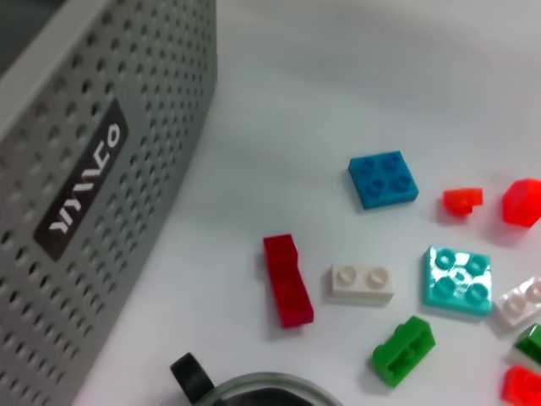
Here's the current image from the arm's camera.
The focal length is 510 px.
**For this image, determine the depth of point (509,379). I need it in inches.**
9.5

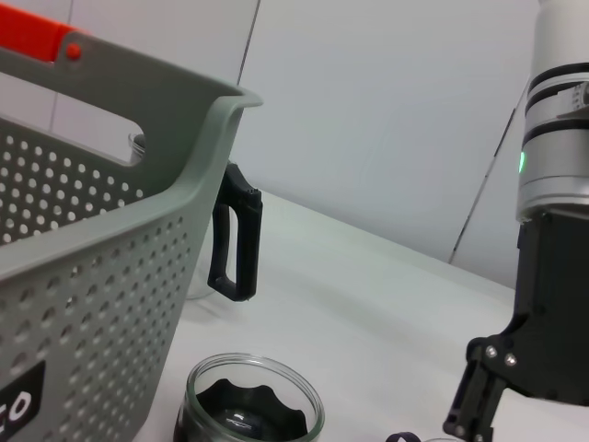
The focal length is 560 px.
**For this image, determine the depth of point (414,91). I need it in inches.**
31.5

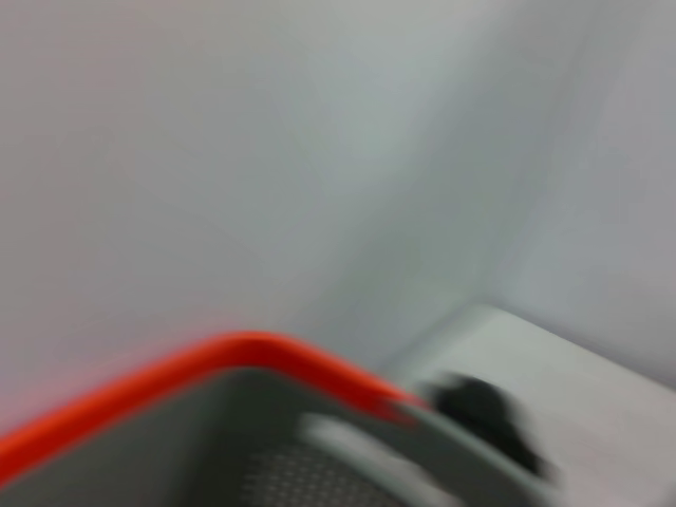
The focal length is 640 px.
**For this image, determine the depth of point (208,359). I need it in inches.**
16.2

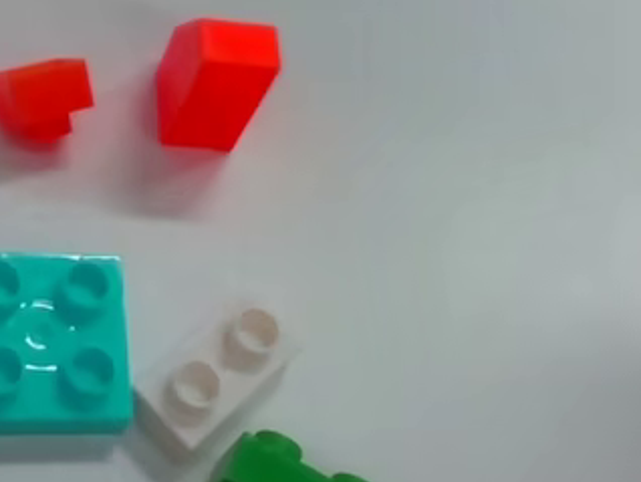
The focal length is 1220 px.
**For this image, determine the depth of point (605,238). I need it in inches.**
10.9

